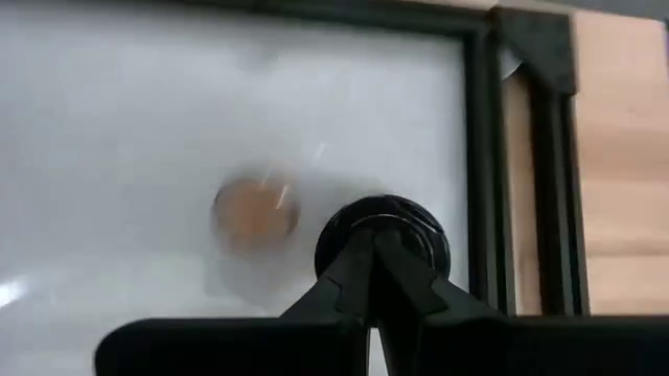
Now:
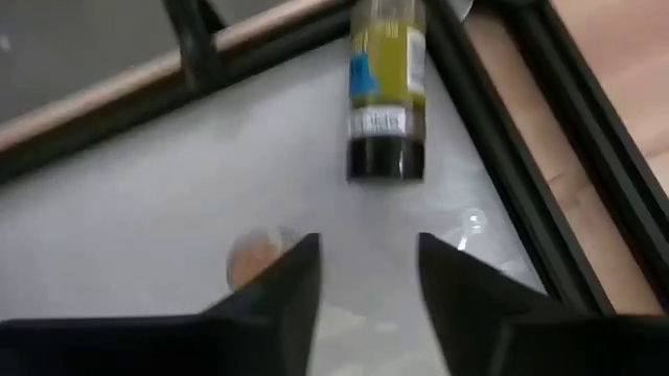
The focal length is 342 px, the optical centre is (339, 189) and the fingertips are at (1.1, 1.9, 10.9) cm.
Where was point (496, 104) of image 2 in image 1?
[501, 159]
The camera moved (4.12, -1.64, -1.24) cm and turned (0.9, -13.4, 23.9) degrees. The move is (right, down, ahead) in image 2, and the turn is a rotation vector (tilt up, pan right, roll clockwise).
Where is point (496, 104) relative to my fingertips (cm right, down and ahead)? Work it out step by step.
In image 1: (501, 159)
Lens distortion: small
Corrected for the turn = (501, 159) rotated by (-0.9, 13.4, -23.9) degrees = (579, 70)
Disparity in x = 579 - 496 = 83 px
Pixels from centre = 579 - 339 = 240 px
Depth = (focal length * move right - pixels from centre * move ahead) / disparity = (342 * 4.12 - 240 * (-1.24)) / 83 = (1409.04 - (-297.6)) / 83 = 1706.64 / 83 = 20.6 cm
Right of the camera = (x - centre x) * depth / focal length = (496 - 339) * 20.6 / 342 = 9.5 cm
Down from the camera = (y - centre y) * depth / focal length = (104 - 189) * 20.6 / 342 = -5.1 cm
From the fingertips = (right, down, depth) - fingertips = (9.5, -5.1, 20.6) - (1.1, 1.9, 10.9) = (8.4, -7.0, 9.7) cm
If I closed now, would that point be between the fingertips? no
